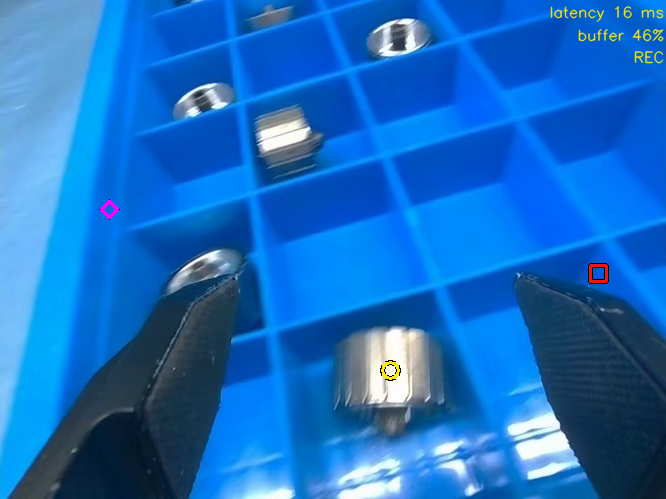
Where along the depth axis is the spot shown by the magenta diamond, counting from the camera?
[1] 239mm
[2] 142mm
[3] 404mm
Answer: 2
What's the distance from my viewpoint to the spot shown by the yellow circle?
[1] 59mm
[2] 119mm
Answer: 2
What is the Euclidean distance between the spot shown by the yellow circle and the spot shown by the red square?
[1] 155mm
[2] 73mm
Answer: 2
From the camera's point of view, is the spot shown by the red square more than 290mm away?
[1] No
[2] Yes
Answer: 1
